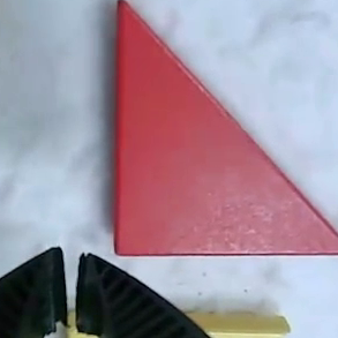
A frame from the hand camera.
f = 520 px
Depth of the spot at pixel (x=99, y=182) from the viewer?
145 millimetres.
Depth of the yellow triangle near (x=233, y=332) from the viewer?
158 millimetres.
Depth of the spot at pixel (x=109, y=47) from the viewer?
134 millimetres.
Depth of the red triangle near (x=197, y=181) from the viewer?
139 millimetres.
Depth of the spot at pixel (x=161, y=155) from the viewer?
135 millimetres.
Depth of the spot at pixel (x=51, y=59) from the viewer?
133 millimetres.
